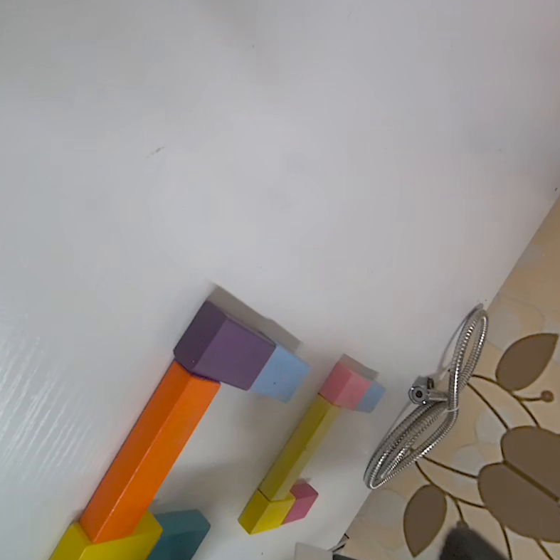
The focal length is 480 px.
The hose at (412, 437) and the orange block at (184, 395) sit about 52 cm from each other.
In real life, the orange block at (184, 395) is about 9 cm long.
The distance between the camera and the hose at (412, 437) comes out to 63 cm.
Comparing the long yellow block at (321, 413) and the orange block at (184, 395), the smaller distance from the camera belongs to the orange block.
